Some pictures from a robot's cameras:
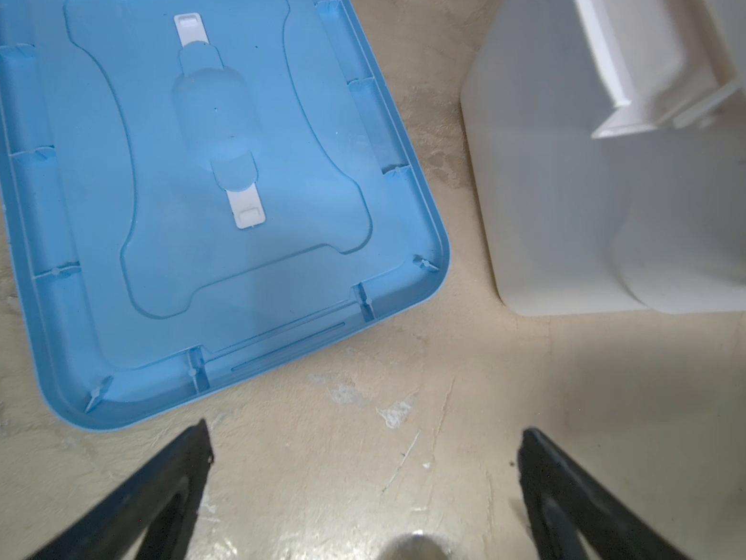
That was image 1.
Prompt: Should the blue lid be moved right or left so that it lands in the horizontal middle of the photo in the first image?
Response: right

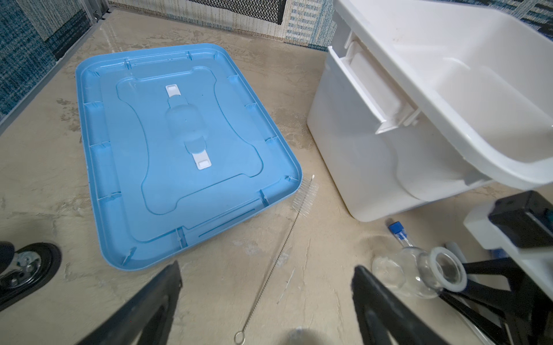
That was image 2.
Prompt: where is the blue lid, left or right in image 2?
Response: left

